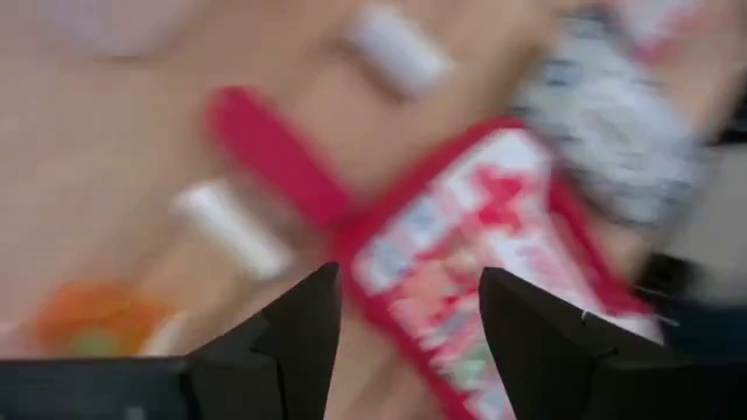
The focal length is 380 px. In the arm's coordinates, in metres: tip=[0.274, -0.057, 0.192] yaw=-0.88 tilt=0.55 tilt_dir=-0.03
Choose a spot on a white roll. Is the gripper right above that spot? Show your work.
White roll: pixel (206, 203)
Where the gripper would land: (297, 252)
Error right in the image ≈ -0.064 m
Error up in the image ≈ 0.035 m
Image right, in the arm's axes = (cos(yaw), sin(yaw)) = (cos(-0.88), sin(-0.88)) = (0.637, -0.771)
Image up, in the arm's axes = (-sin(yaw), cos(yaw)) = (0.771, 0.637)
Move = error right · image right + error up · image up = -0.064 · (0.637, -0.771) + 0.035 · (0.771, 0.637) = (-0.014, 0.072) m
Target = tip + move = (0.274, -0.057) + (-0.014, 0.072) = (0.260, 0.015) m
Length of the move = √((-0.014)² + 0.072²) = 0.073 m
Lined up (within 0.02 m)? 0.073 ≥ 0.02, so no
